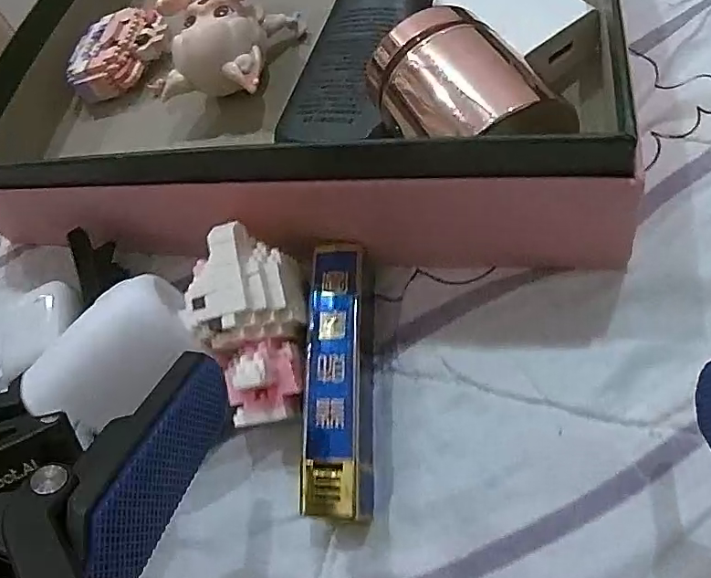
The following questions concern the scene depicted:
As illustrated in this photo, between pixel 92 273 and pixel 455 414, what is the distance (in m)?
0.142

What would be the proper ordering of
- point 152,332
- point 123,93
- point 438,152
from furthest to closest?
1. point 123,93
2. point 152,332
3. point 438,152

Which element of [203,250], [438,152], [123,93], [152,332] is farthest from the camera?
[123,93]

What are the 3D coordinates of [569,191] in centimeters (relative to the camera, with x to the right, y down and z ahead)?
(4.9, -2.2, 12.3)

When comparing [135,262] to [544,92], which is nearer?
[544,92]

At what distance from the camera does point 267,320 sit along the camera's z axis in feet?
0.485

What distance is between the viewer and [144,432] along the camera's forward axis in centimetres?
9.1

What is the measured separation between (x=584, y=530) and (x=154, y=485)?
4.02 inches

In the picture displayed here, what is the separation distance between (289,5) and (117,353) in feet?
0.617

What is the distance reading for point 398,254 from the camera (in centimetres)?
16.8

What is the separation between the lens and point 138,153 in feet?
0.505

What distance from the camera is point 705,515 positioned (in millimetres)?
116

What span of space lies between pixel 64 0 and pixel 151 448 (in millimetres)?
280

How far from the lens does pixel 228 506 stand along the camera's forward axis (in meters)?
0.163

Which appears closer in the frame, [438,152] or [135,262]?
[438,152]

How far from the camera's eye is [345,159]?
0.132 meters

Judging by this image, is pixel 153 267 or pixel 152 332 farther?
pixel 153 267

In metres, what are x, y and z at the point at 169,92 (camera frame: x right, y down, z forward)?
(-0.080, -0.078, 0.216)

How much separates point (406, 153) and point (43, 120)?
23.3 cm

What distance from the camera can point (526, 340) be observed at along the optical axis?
0.153 meters

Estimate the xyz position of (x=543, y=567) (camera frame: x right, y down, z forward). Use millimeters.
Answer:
(44, 73, 126)

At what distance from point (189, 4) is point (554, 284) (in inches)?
7.21

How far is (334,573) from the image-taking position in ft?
0.474
